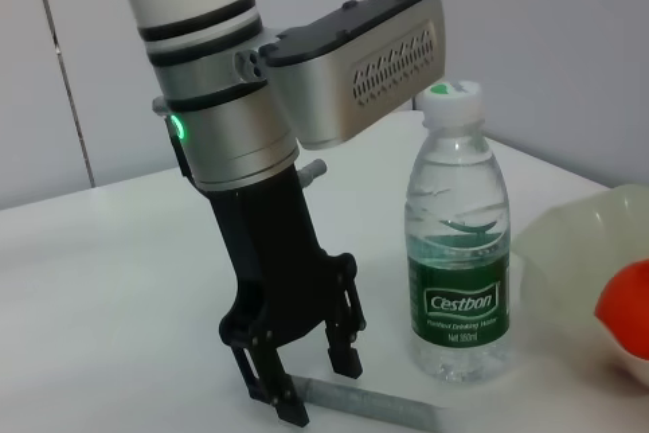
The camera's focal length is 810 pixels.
Which way must the camera pan, right or left, for the fruit plate at [575, 248] to arrive at the middle of the frame?
Answer:
right
If this photo were printed and then turned round through a half circle, which side would the bottle at [456, 209] be on, left or right?
Answer:
left
